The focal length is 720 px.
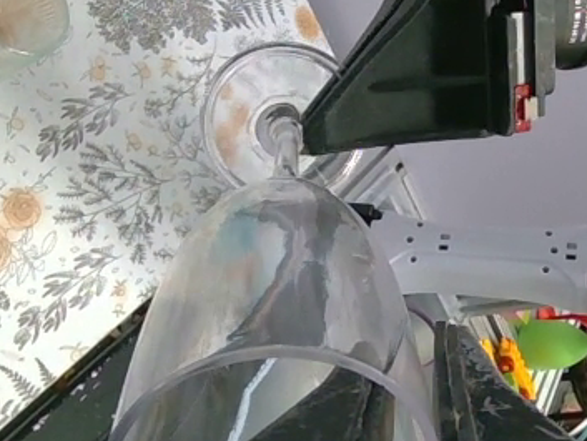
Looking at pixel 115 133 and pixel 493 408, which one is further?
pixel 115 133

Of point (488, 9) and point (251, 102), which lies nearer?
point (488, 9)

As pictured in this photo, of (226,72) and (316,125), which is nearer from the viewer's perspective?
(316,125)

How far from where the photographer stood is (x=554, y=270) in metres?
0.54

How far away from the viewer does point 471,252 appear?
575 millimetres

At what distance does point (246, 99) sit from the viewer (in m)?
0.77

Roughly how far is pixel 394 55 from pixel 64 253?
1.233 feet

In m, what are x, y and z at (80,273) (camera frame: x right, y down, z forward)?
(-0.160, 0.042, 0.594)

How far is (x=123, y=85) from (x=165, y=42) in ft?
0.23

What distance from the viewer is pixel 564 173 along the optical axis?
2.769 feet

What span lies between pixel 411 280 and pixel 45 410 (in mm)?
292

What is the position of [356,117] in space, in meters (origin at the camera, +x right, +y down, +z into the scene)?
(0.027, -0.042, 0.296)

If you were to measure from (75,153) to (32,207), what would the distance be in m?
0.06

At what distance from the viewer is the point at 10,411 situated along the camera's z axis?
0.54 metres

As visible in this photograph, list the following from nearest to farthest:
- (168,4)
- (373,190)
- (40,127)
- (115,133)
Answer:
(40,127), (115,133), (168,4), (373,190)

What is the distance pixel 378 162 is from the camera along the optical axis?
2.991 feet

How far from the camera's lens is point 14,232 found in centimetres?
56.5

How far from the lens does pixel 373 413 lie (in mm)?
92

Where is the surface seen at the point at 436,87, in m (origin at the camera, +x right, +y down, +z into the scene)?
(0.061, -0.056, 0.298)

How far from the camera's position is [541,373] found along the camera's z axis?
1137mm

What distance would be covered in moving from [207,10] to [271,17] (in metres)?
0.09

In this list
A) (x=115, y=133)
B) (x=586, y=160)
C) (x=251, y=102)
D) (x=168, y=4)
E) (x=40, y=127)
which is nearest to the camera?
(x=40, y=127)

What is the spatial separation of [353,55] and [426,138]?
0.05 meters
